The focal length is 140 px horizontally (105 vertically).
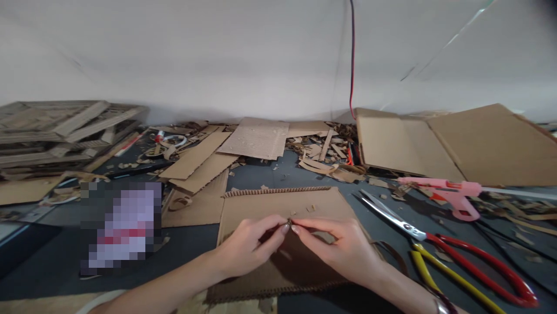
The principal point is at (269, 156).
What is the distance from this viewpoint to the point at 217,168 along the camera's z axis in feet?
1.096

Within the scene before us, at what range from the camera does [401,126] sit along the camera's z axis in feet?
1.500

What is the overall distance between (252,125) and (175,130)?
0.287m

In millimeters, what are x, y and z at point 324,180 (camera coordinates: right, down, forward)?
(137, 79, 341)

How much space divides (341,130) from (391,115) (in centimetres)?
18.3

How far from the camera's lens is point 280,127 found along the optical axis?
0.498 meters

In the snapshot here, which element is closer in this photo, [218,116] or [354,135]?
[354,135]

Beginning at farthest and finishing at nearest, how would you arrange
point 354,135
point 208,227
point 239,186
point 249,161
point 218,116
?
point 218,116
point 354,135
point 249,161
point 239,186
point 208,227

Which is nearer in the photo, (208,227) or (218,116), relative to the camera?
(208,227)

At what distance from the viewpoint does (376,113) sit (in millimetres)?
507

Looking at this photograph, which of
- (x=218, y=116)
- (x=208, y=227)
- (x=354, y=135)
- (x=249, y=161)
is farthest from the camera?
(x=218, y=116)

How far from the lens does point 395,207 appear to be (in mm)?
285

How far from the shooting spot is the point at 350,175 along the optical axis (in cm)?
32.8

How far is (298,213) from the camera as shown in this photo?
0.261 m

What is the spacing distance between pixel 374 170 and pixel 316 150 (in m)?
0.167

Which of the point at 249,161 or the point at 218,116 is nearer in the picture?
the point at 249,161

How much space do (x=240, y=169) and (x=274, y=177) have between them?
0.311ft

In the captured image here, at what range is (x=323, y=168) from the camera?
367 mm

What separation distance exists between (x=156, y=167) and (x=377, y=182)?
1.825 feet

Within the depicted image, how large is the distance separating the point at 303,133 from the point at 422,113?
52.1 cm

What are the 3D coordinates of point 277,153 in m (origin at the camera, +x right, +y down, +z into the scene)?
(0.022, -0.010, 0.384)

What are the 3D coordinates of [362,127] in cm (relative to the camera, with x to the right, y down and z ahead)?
(29.6, -12.3, 44.0)

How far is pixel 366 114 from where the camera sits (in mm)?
494
